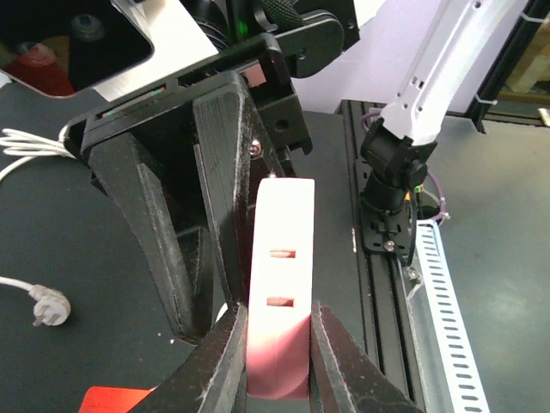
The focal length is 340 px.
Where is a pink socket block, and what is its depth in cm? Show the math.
Pixel: (279, 305)
Opposite edges: (250, 287), (311, 289)
Apparent size = sqrt((311 - 250)^2 + (289 - 287)^2) = 61 px
Real size ≈ 1.6 cm
Depth = focal length * real size / apparent size = 340 * 1.6 / 61 = 8.9 cm
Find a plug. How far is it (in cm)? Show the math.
Pixel: (52, 307)
Opposite edges: (50, 288), (50, 325)
Apparent size = 325 - 288 = 37 px
Real size ≈ 4.2 cm
Depth = focal length * real size / apparent size = 340 * 4.2 / 37 = 38.6 cm
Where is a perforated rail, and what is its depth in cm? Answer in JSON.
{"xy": [459, 363], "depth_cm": 39.2}
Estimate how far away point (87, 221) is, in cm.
48.3
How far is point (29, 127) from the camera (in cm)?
61.9
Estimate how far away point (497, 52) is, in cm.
64.0
